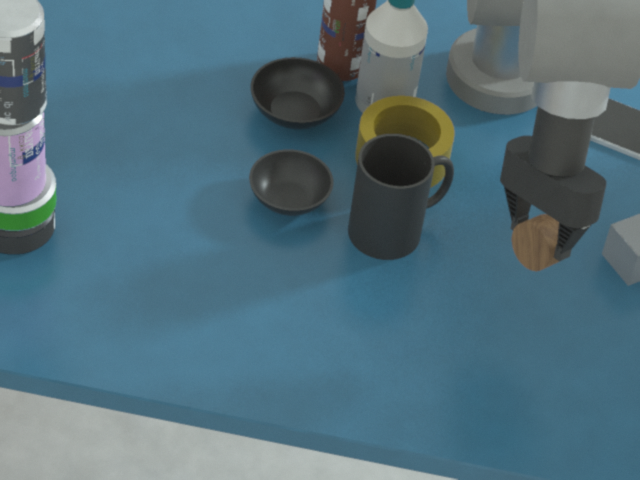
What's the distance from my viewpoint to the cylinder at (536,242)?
1.78 m.
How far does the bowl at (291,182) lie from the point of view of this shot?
Approximately 1.99 m.
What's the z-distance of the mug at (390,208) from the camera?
About 1.87 m from the camera.
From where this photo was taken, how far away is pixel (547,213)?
Depth: 1.74 m.
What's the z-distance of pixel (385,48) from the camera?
1.99 m, roughly.
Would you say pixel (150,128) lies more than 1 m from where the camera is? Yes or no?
Yes
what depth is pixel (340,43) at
Depth: 2.06 m.
